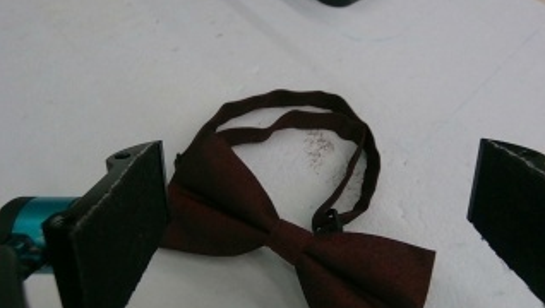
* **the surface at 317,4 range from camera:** 12 in
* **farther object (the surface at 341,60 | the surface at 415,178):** The surface at 341,60
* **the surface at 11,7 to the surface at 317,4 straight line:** 9 in
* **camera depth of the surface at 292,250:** 6 in
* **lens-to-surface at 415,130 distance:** 9 in
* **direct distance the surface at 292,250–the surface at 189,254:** 2 in
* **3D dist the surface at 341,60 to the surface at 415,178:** 4 in
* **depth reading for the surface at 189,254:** 7 in
